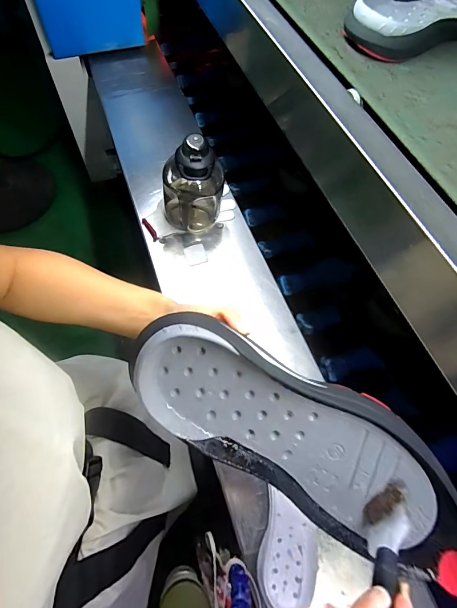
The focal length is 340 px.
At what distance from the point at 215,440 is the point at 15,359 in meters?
0.17

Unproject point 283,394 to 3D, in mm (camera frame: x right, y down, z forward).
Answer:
(42, 67, 311)

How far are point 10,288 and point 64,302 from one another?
5.0 cm

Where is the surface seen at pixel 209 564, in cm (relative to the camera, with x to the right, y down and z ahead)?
(-3.7, 37.1, 61.7)

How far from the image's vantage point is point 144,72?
0.68m

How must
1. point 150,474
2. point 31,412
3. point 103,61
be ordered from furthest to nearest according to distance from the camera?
point 103,61
point 150,474
point 31,412

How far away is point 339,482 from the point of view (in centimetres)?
34.0

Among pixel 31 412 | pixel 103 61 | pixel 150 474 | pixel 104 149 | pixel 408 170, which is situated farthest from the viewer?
pixel 104 149

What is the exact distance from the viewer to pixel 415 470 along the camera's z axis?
33.0 cm

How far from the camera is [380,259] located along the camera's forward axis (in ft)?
2.07

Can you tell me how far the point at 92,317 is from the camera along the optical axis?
1.126ft

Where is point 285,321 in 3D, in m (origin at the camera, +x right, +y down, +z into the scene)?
(0.098, 0.018, 0.666)

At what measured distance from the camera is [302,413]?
31.7 cm

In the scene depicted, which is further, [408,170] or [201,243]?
[201,243]

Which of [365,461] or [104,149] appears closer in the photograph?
[365,461]

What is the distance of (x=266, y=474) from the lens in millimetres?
326

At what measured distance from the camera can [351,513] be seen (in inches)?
13.77

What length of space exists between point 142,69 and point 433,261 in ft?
2.35

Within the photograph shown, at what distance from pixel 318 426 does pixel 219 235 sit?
0.45 meters

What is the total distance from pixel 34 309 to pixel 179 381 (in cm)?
15.8

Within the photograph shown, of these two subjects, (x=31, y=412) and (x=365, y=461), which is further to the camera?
(x=365, y=461)

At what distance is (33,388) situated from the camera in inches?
9.47

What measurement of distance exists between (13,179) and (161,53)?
0.69 m
